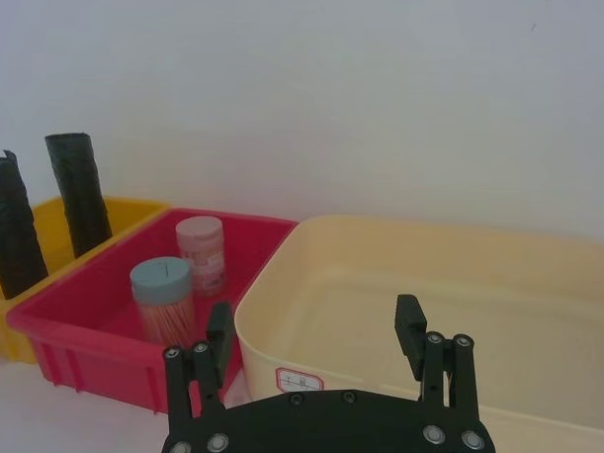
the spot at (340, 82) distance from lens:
43.3 cm
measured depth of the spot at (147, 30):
47.4 cm
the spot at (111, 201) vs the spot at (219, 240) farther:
the spot at (111, 201)
